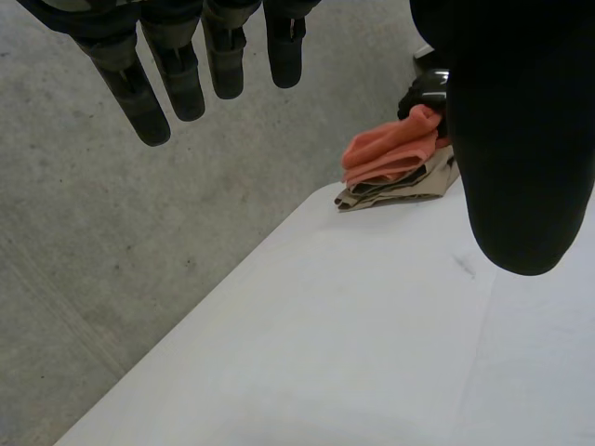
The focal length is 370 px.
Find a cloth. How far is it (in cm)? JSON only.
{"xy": [391, 150], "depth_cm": 62.7}
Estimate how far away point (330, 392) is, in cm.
34.6
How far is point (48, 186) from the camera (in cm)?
57.2
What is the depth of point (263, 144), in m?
0.912
